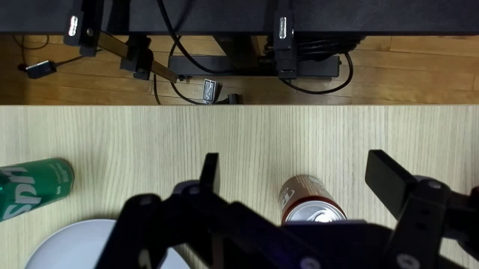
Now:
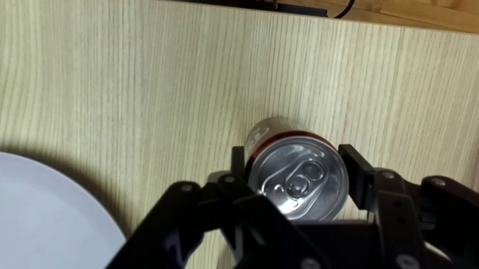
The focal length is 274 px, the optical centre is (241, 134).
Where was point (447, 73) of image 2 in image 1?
[427, 134]
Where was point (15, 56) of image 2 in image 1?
[116, 152]
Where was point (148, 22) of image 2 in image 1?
[202, 120]
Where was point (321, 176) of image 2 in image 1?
hidden
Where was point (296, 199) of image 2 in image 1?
hidden
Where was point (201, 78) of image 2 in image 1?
[242, 155]
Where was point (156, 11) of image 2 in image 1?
[208, 113]
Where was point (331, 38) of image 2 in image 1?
[333, 118]
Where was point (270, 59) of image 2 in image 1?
[290, 137]
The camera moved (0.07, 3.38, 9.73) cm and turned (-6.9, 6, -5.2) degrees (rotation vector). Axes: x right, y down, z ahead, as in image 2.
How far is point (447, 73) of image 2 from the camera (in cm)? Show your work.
Same point in image 1: (427, 134)
Lens distortion: small
Without the rotation = (427, 134) rotated by (6.9, -6, 5.2) degrees = (389, 117)
Disparity in x = 389 - 447 = -58 px
Pixels from centre = 389 - 241 = 148 px
Depth = (focal length · move right - pixels from centre · move ahead) / disparity = (274 · 0.07 - 148 · 9.73) / (-58) = (19.18 - 1440.04) / (-58) = -1420.86 / (-58) = 24.5 cm
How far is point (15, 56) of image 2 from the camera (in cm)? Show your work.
Same point in image 1: (116, 152)
Lens distortion: small
Without the rotation = (116, 152) rotated by (6.9, -6, 5.2) degrees = (80, 106)
Disparity in x = 80 - 15 = 65 px
Pixels from centre = 80 - 241 = -161 px
Depth = (focal length · move right - pixels from centre · move ahead) / disparity = (274 · 0.07 - (-161) · 9.73) / 65 = (19.18 - (-1566.53)) / 65 = 1585.71 / 65 = 24.4 cm
